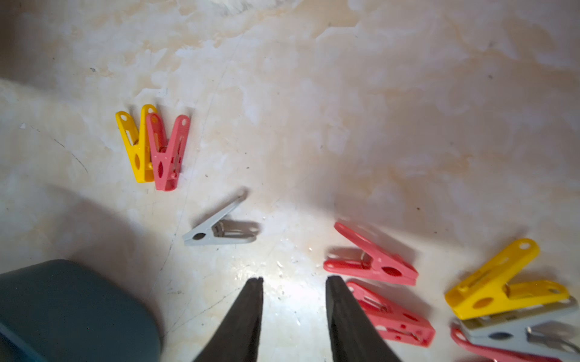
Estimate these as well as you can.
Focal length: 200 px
**Question:** To shift a digital zoom from framing the red clothespin at (381, 267) to framing the grey clothespin at (502, 331), which horizontal direction must the view pan in the image, left or right?
**Answer:** right

**Question:** If the photo is revealed on screen with a downward wipe, which of the red clothespin at (381, 267) or the grey clothespin at (502, 331) shows up first?
**Answer:** the red clothespin

**Question:** If only the left half of the picture were blacked out, would the grey clothespin at (502, 331) be mostly blacked out too?
**Answer:** no

**Question:** Mirror this picture across its vertical midline: is the red clothespin at (381, 267) now left or right of centre?
**Answer:** left

